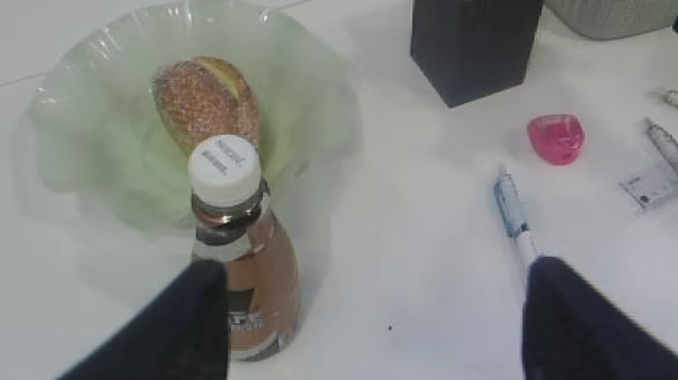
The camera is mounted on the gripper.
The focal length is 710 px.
Input: Slicing the image top to bottom at a point between the pink sharpener at (556,137) and the bottle at (240,232), would the pink sharpener at (556,137) be in the right or left half?
Output: Right
Input: If the pink sharpener at (556,137) should be pushed away from the bottle at (240,232), do the fingers go on its left or right side in the camera image?
Output: Left
Input: If a second camera were placed far out along the first camera's view direction, facing back at it, which object would it see as closer, the pink sharpener at (556,137) or the bottle at (240,232)?
Output: The pink sharpener
